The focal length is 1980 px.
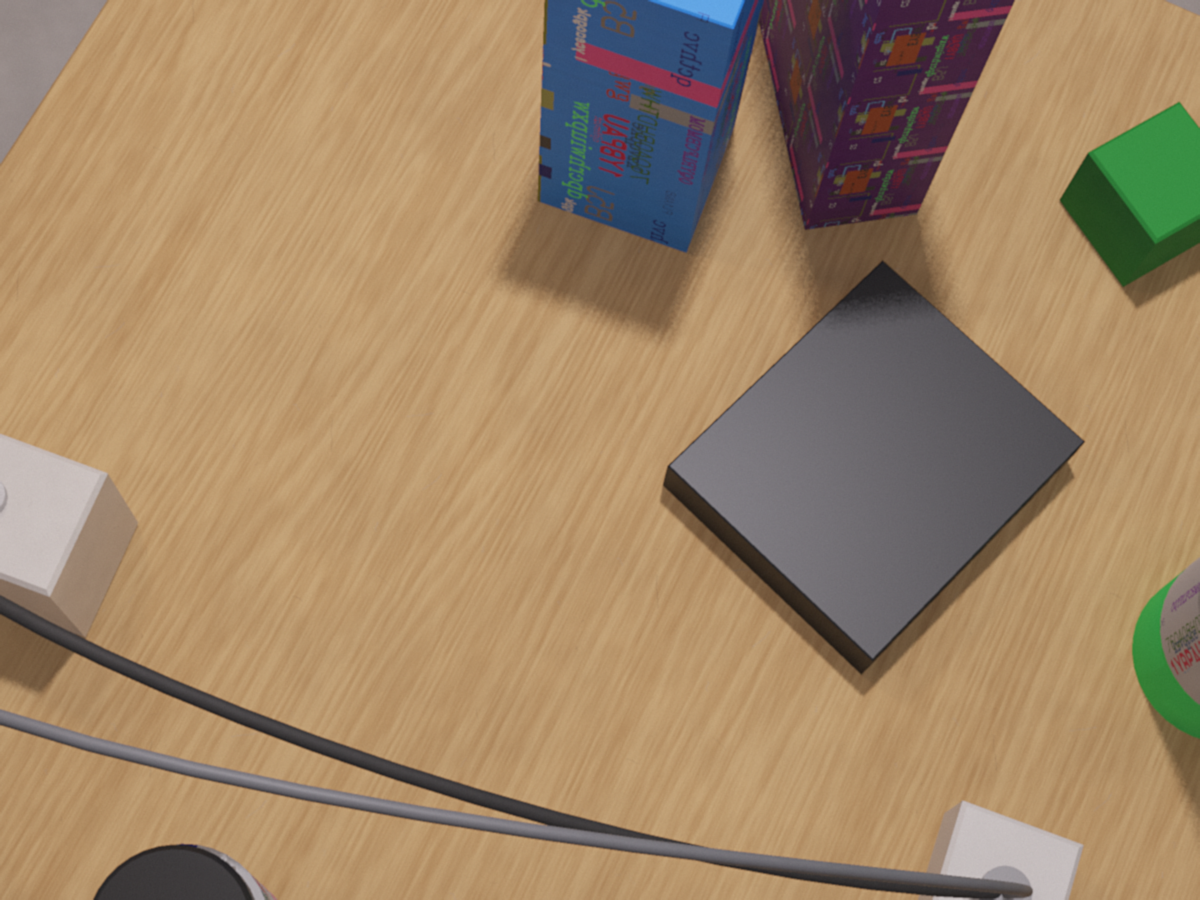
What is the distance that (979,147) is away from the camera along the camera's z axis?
94.3 centimetres

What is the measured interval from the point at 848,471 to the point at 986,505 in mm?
61

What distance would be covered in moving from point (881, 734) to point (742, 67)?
0.958 feet

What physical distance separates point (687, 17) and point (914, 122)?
0.146 meters

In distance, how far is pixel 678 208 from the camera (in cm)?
87.8

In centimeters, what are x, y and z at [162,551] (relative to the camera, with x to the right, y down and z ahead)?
(-19.0, 4.4, 86.2)

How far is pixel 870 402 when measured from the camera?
2.847ft

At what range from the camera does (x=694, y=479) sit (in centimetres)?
85.3

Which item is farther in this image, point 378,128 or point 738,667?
point 378,128

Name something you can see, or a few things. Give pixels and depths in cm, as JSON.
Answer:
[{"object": "box", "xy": [871, 465], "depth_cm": 85.9}]

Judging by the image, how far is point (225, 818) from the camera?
82.7 centimetres

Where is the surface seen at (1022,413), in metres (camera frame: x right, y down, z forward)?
(0.185, -0.016, 0.869)

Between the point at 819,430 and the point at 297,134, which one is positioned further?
the point at 297,134

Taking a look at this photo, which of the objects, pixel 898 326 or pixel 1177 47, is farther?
pixel 1177 47

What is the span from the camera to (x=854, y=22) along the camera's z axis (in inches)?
30.63

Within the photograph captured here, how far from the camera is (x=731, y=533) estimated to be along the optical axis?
85.4 centimetres

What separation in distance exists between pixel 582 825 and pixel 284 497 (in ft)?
0.855

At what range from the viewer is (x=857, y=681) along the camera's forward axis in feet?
2.814
